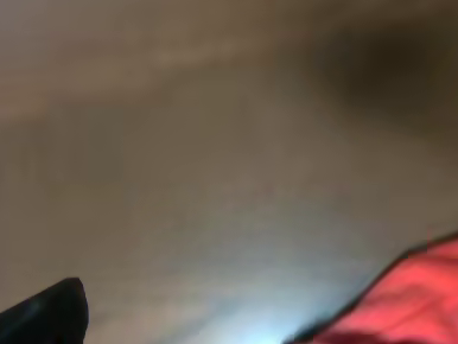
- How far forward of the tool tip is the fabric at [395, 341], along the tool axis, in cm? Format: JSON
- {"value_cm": 10.1}
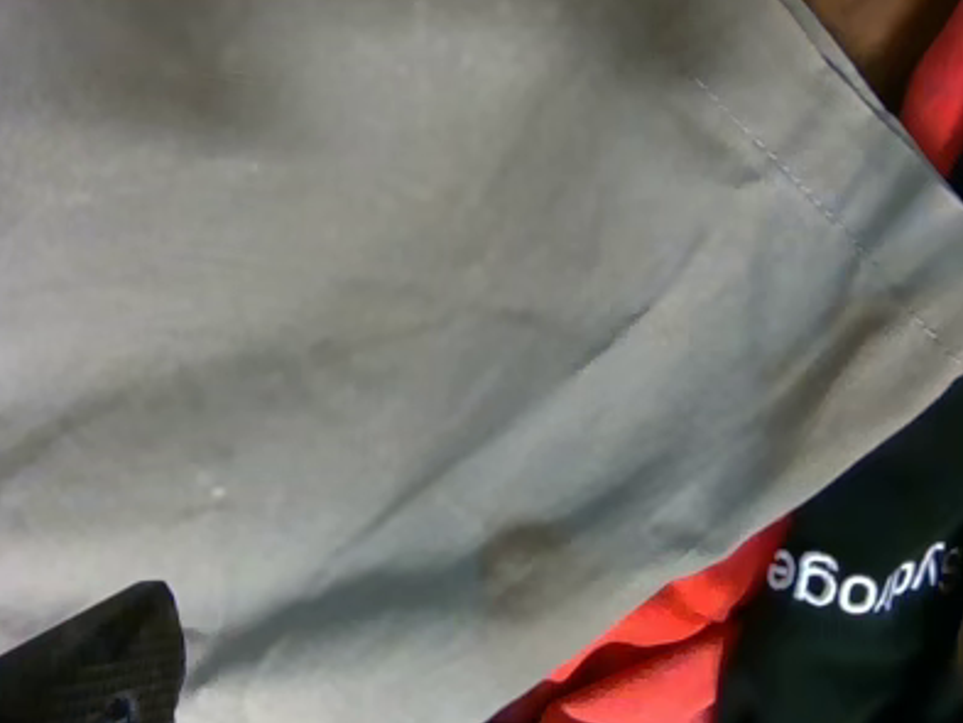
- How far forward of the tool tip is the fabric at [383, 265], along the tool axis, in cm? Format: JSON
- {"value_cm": 9.4}
